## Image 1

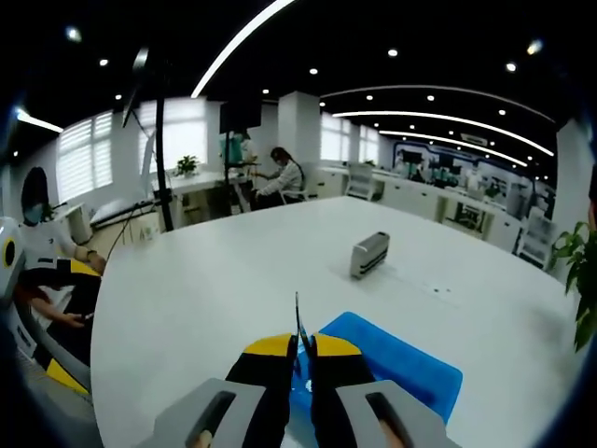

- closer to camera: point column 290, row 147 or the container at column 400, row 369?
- The container at column 400, row 369
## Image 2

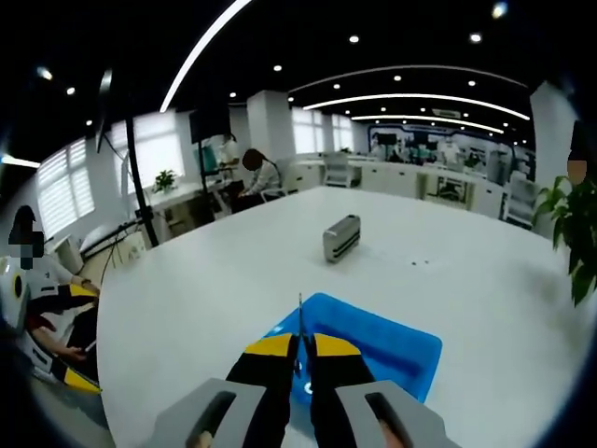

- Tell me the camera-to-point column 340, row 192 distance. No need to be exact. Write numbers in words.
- Ninety-seven centimetres
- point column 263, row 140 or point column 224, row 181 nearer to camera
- Point column 224, row 181
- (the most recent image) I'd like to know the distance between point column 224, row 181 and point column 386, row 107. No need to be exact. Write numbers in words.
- Five hundred thirty-one centimetres
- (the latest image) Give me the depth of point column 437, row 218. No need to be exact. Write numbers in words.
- Fifty-seven centimetres
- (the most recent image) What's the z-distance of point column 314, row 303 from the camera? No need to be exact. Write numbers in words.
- Twenty-four centimetres
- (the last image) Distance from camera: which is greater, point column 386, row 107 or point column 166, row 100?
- Point column 386, row 107
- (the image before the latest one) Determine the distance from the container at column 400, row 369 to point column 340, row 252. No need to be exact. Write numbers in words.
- Thirty-three centimetres
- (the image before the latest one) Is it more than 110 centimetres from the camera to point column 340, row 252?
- No
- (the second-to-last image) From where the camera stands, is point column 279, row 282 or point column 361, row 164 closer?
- Point column 279, row 282
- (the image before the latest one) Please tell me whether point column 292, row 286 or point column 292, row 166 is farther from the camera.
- Point column 292, row 166
